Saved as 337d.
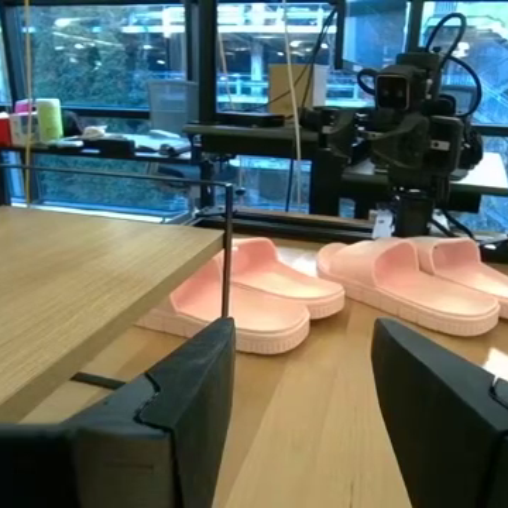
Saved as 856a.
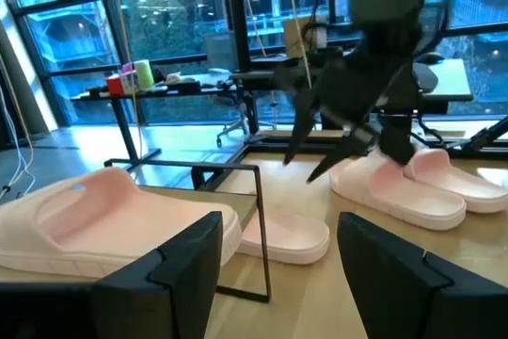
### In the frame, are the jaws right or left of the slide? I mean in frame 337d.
Left

